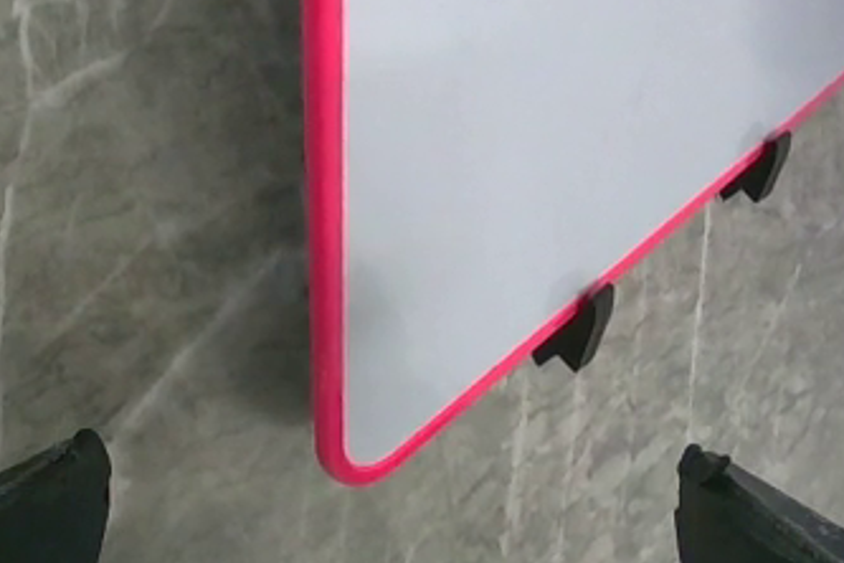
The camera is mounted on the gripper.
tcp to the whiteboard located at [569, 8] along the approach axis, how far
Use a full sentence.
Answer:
Counting only the direction the gripper points, the whiteboard located at [569, 8] is ahead of the jaw tips by 13.5 centimetres.
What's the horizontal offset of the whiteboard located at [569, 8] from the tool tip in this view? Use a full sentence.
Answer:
The side-to-side move that centers the gripper on the whiteboard located at [569, 8] is 3.8 centimetres to the right.
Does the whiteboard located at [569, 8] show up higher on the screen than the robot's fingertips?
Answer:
Yes.
